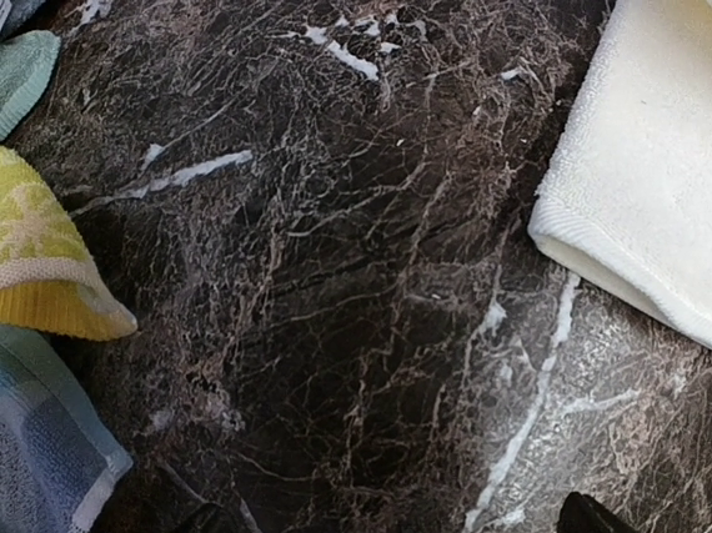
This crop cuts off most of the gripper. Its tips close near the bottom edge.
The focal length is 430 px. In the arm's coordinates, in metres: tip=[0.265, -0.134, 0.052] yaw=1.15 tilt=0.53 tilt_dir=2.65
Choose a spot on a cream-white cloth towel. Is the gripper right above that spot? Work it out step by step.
Cream-white cloth towel: at (667, 190)
Spot straight below the gripper: (393, 478)
Offset right in the picture ≈ 0.111 m
Offset up in the picture ≈ 0.102 m
Picture right, in the arm's axes = (cos(yaw), sin(yaw)) = (cos(1.15), sin(1.15)) = (0.408, 0.913)
Picture up, in the arm's axes = (-sin(yaw), cos(yaw)) = (-0.913, 0.408)
Move = offset right × picture right + offset up × picture up = 0.111 × (0.408, 0.913) + 0.102 × (-0.913, 0.408) = (-0.048, 0.143) m
Target = tip + move = (0.265, -0.134) + (-0.048, 0.143) = (0.217, 0.009) m
Distance to move = √((-0.048)² + 0.143²) = 0.151 m
Lined up (within 0.02 m)? 0.151 ≥ 0.02, so no
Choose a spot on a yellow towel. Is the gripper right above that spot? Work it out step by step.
Yellow towel: at (54, 292)
Spot straight below the gripper: (393, 478)
Offset right in the picture ≈ -0.120 m
Offset up in the picture ≈ 0.061 m
Picture right, in the arm's axes = (cos(yaw), sin(yaw)) = (cos(1.15), sin(1.15)) = (0.408, 0.913)
Picture up, in the arm's axes = (-sin(yaw), cos(yaw)) = (-0.913, 0.408)
Move = offset right × picture right + offset up × picture up = -0.120 × (0.408, 0.913) + 0.061 × (-0.913, 0.408) = (-0.105, -0.085) m
Target = tip + move = (0.265, -0.134) + (-0.105, -0.085) = (0.160, -0.219) m
Distance to move = √((-0.105)² + (-0.085)²) = 0.135 m
Lined up (within 0.02 m)? 0.135 ≥ 0.02, so no
